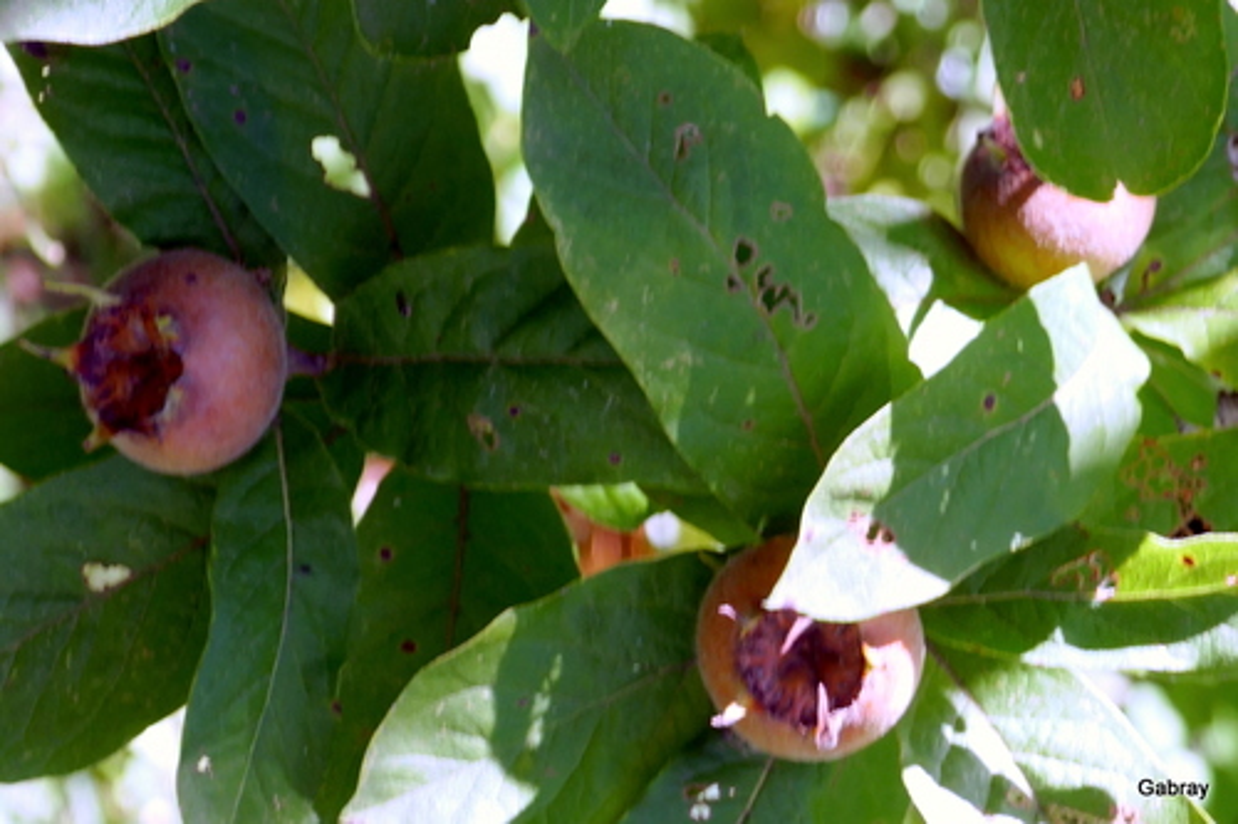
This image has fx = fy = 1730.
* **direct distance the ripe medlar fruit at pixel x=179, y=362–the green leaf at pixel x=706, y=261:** 0.083 m
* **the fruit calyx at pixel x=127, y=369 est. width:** 0.020 m
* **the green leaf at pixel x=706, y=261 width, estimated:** 0.039 m
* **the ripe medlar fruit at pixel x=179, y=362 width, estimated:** 0.035 m
